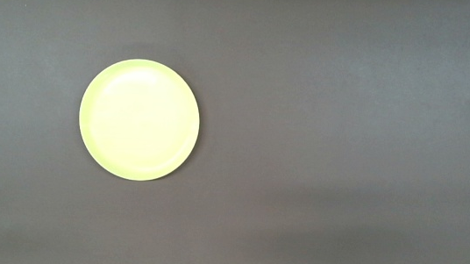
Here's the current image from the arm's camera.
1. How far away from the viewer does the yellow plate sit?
0.53 m.
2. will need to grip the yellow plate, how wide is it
0.19 m.
